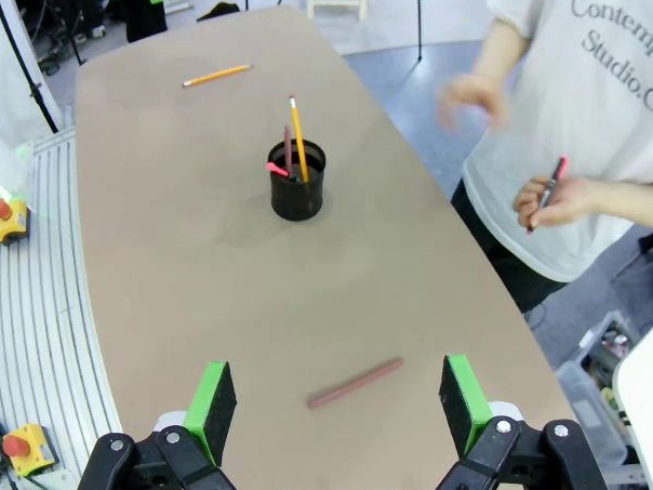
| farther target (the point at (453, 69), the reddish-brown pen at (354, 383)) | The point at (453, 69). |
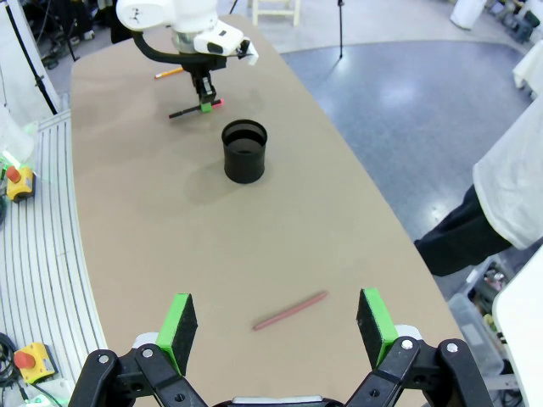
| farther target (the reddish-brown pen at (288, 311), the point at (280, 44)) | The point at (280, 44). |
